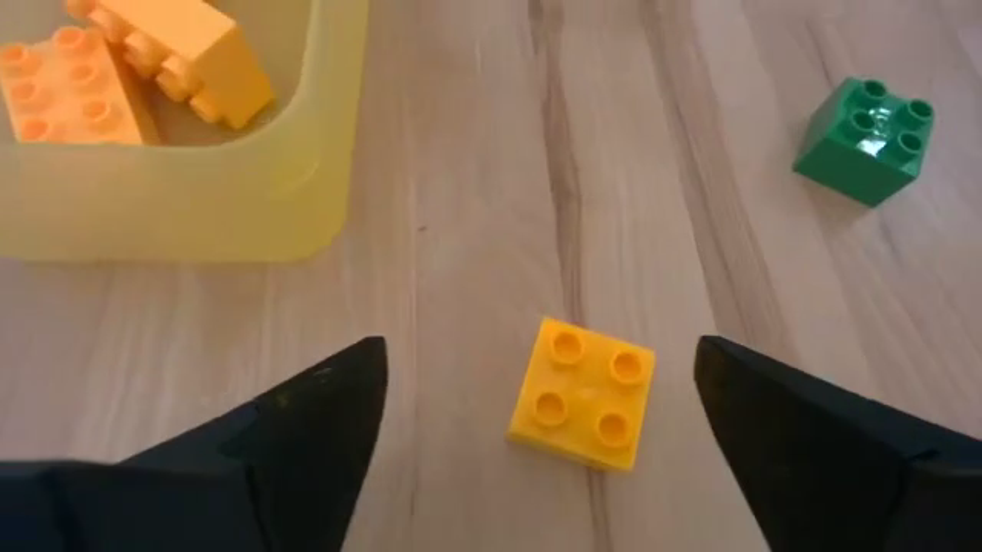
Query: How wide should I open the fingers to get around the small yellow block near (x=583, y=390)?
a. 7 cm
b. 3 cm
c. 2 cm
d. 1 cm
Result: b. 3 cm
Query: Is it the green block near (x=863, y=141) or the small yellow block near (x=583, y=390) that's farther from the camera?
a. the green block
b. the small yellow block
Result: a. the green block
